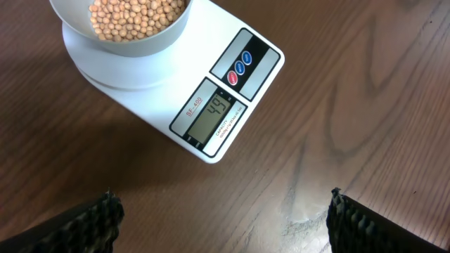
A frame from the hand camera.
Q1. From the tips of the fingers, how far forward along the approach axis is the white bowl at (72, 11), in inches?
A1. Roughly 6 in ahead of the tips.

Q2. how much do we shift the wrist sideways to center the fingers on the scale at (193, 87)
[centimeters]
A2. 3 cm left, roughly.

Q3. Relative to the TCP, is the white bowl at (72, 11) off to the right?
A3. no

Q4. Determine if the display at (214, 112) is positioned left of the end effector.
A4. yes

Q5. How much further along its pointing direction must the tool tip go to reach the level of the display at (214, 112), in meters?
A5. 0.15 m or so.

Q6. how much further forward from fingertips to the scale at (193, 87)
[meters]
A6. That'd be 0.16 m.

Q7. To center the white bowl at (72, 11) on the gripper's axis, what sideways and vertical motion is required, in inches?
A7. Go 5 in left and 3 in up.

